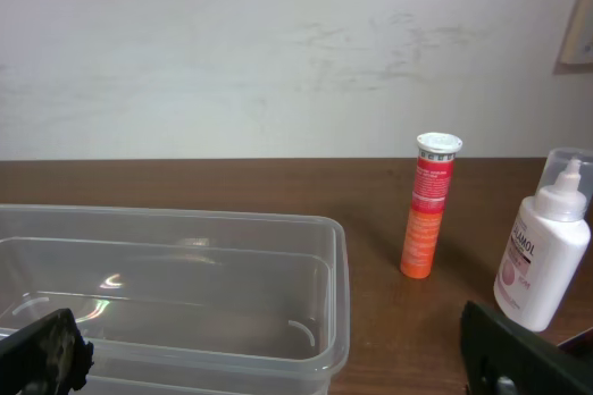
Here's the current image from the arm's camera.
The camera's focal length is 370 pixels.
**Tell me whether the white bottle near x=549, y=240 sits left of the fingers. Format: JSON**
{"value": false}

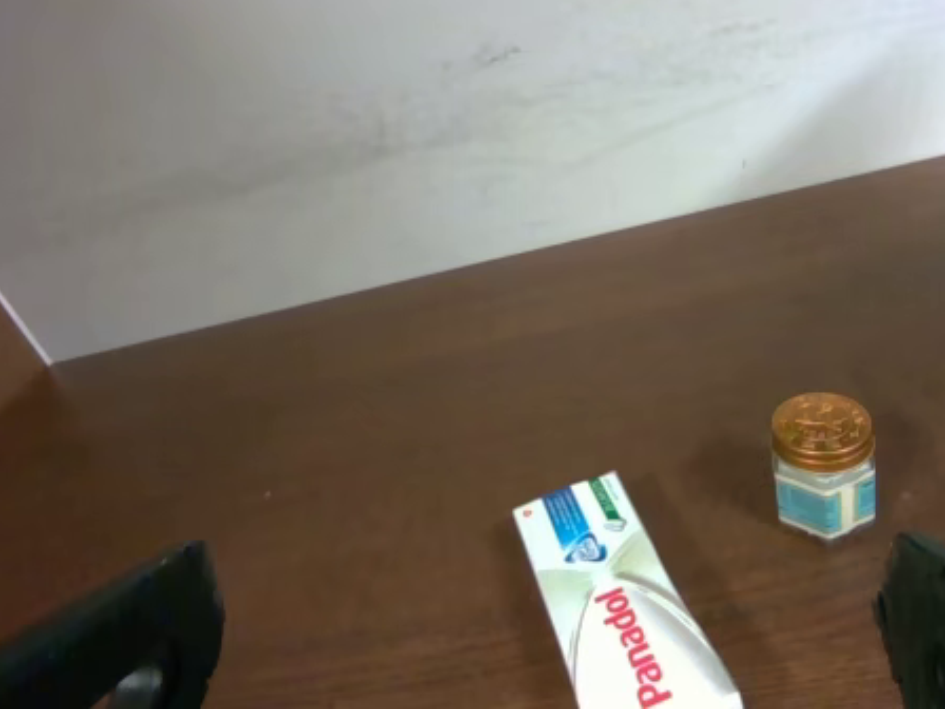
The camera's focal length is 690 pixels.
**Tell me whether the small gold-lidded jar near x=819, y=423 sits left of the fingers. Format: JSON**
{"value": false}

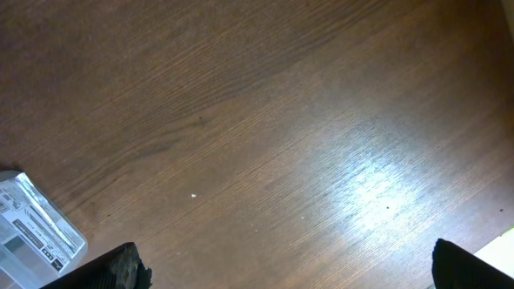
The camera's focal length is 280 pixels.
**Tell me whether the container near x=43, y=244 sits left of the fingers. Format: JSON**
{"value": true}

